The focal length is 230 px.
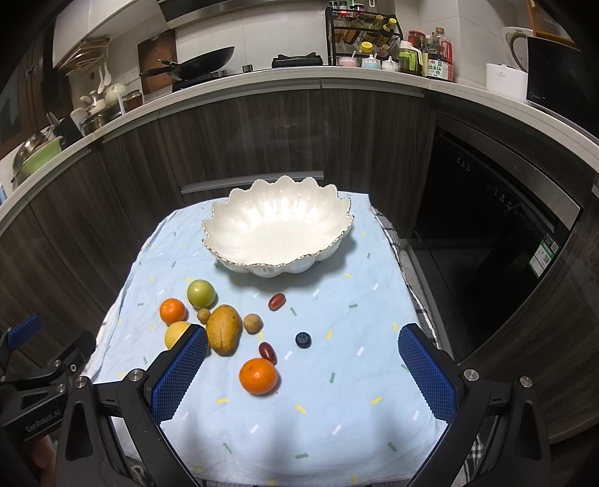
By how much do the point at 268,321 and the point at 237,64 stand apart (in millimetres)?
1268

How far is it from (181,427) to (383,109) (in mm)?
934

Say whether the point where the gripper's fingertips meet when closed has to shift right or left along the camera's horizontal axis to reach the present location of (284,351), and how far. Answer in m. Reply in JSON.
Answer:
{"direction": "left", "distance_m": 0.025}

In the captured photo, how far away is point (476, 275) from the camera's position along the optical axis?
524 mm

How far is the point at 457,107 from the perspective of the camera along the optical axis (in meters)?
0.453

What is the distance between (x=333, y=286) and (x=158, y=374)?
0.321 metres

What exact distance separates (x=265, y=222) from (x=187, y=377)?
0.442 m

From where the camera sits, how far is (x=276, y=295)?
35.1 centimetres

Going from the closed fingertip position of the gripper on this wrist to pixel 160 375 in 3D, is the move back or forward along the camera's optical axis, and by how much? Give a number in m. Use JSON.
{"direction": "back", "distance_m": 0.065}

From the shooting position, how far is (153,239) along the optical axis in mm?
487

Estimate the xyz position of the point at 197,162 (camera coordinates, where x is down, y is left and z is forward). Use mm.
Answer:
(-363, 398, 758)

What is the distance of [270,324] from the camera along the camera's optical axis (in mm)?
326

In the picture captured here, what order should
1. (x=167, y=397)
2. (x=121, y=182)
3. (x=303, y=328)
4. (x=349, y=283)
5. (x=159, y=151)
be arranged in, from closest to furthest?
1. (x=167, y=397)
2. (x=303, y=328)
3. (x=349, y=283)
4. (x=159, y=151)
5. (x=121, y=182)

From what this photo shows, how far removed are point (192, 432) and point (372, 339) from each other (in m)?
0.274

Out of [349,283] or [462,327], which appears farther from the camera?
[462,327]

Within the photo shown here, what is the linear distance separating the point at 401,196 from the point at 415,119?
0.329 metres

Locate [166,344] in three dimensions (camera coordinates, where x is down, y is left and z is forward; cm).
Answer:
(11.7, 18.6, 26.0)

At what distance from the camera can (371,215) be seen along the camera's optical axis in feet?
1.581

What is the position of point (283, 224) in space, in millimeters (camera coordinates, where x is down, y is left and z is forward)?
(-73, 41, 494)

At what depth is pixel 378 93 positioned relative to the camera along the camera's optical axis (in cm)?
58.5

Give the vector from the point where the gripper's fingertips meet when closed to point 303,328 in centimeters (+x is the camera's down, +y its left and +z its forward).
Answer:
(6.4, 0.0, 18.9)

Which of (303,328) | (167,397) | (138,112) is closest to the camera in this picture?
(167,397)

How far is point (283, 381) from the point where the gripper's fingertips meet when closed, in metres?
0.181

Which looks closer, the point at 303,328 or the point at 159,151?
the point at 303,328

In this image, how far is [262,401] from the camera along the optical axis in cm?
24.2

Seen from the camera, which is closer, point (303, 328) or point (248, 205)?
point (303, 328)

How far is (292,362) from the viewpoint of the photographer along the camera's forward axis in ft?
0.924
